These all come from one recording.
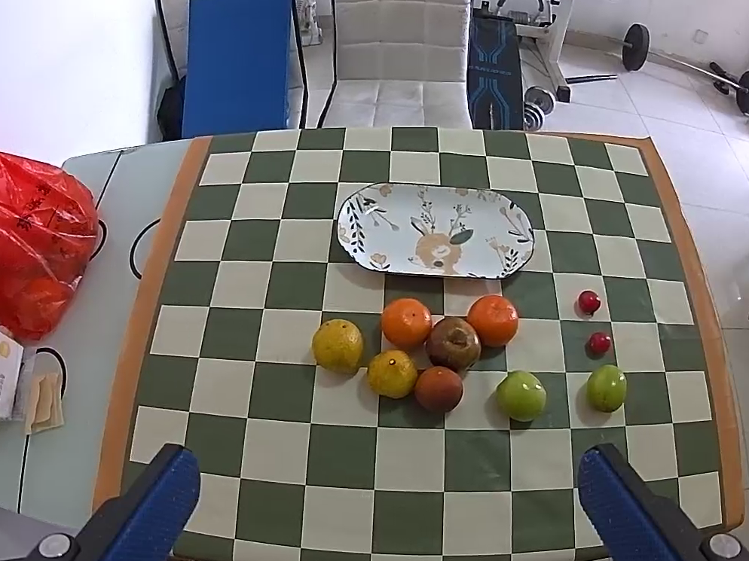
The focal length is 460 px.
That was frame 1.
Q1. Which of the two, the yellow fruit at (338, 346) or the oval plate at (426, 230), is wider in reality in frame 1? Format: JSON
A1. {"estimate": "oval plate"}

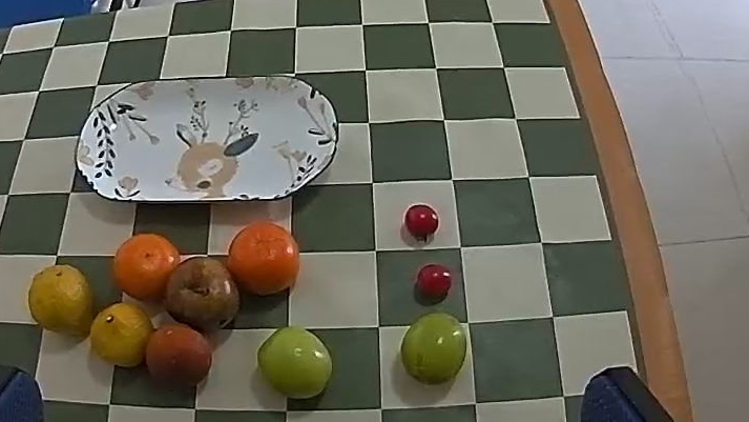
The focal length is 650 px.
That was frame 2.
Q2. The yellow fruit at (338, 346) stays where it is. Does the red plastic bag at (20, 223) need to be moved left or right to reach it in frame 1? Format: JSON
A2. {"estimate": "right"}

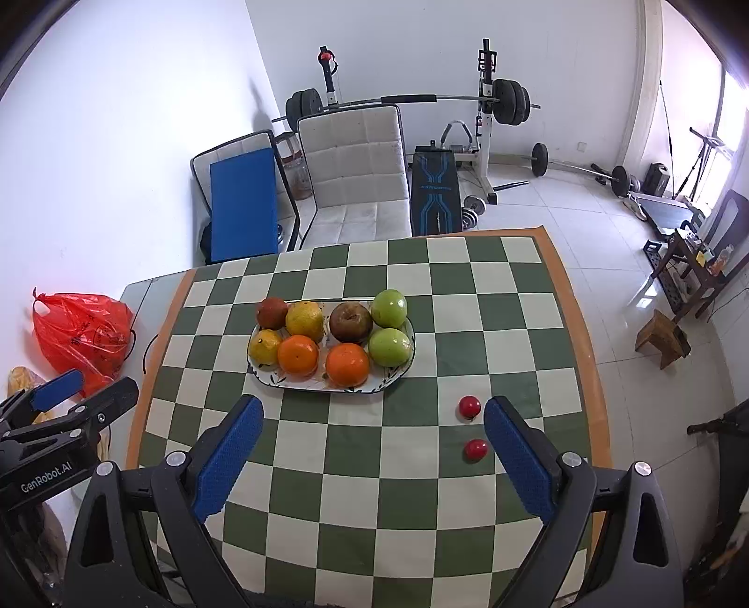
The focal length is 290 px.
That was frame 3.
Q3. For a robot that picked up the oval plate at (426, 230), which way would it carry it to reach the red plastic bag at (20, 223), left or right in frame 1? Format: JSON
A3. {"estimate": "left"}

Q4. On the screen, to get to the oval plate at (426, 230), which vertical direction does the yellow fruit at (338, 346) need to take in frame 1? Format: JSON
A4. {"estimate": "up"}

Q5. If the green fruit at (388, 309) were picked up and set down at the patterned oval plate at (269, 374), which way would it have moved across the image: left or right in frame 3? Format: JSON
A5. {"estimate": "left"}

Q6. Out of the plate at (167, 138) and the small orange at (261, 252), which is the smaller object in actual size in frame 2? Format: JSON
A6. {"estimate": "small orange"}

